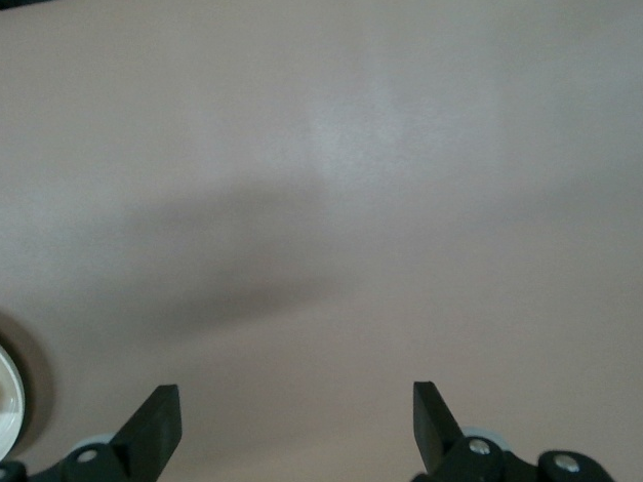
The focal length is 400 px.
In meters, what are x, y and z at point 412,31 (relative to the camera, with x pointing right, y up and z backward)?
(0.091, 0.209, -0.393)

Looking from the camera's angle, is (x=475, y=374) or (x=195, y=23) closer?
(x=195, y=23)

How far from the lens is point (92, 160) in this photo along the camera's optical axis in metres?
0.398

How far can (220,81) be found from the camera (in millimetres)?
392

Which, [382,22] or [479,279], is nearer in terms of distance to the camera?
[382,22]

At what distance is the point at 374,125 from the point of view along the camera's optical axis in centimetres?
40.5

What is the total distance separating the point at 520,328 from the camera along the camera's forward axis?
1.466 feet

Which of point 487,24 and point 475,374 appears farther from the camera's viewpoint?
point 475,374

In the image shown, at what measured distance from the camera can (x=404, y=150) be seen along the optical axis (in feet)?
1.347

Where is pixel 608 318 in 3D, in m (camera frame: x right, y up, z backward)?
(0.331, -0.089, -0.449)

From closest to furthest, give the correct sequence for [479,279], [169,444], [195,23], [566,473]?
[566,473], [169,444], [195,23], [479,279]

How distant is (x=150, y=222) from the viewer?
41.0 cm

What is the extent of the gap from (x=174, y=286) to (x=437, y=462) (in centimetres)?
36.0

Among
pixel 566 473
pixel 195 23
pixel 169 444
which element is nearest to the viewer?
pixel 566 473

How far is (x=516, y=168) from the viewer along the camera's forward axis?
0.419 metres

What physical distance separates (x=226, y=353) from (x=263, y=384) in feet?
0.178

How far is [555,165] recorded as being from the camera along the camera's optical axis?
0.420m

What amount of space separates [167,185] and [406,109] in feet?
0.838

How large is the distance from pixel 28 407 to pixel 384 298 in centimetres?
41.0

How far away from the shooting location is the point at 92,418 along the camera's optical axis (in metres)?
0.440

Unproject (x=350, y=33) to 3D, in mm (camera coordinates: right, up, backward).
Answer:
(28, 205, -390)

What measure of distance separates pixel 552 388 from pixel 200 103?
0.504 meters

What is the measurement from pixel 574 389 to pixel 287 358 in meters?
0.341
